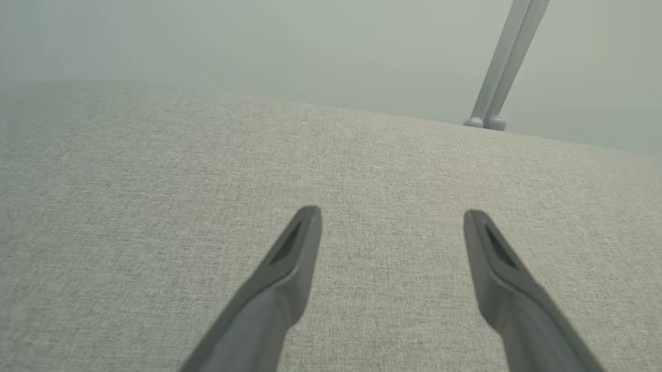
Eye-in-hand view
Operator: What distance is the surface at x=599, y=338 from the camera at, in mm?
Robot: Approximately 175 mm.
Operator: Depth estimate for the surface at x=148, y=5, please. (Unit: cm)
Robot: Approximately 51.7 cm.
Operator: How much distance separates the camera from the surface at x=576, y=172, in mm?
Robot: Approximately 311 mm.
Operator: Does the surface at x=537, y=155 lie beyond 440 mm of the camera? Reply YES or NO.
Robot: NO.
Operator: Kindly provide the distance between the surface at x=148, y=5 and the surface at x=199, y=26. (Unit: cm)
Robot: Approximately 6.7 cm.
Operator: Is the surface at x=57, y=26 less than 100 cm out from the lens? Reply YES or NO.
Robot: YES.
